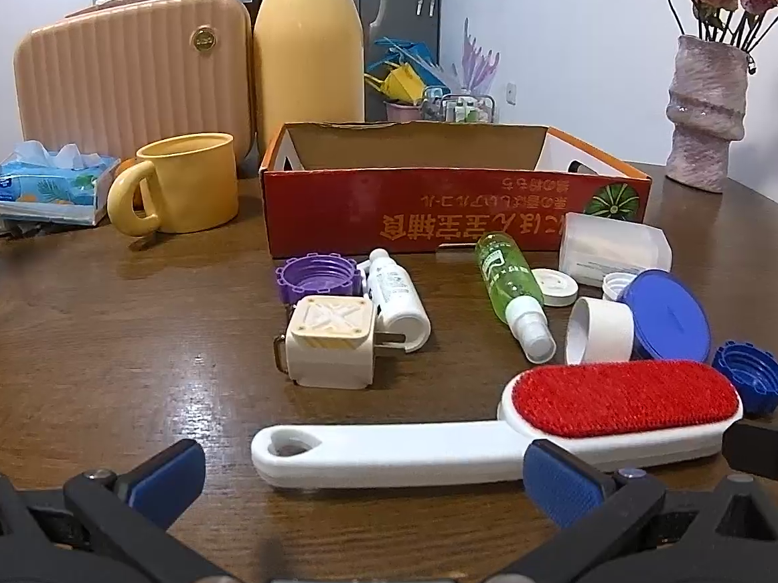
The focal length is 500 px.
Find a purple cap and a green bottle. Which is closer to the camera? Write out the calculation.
Purple cap: at (313, 268), depth ≈ 34.2 cm
Green bottle: at (514, 292), depth ≈ 28.8 cm
Depths: 28.8 < 34.2
Closer to the camera: green bottle
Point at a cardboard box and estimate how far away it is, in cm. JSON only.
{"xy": [418, 187], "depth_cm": 35.9}
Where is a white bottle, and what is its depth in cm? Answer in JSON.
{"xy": [395, 298], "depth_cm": 27.7}
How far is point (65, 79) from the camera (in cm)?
47.0
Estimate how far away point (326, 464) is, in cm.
18.3
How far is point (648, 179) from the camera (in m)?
0.375
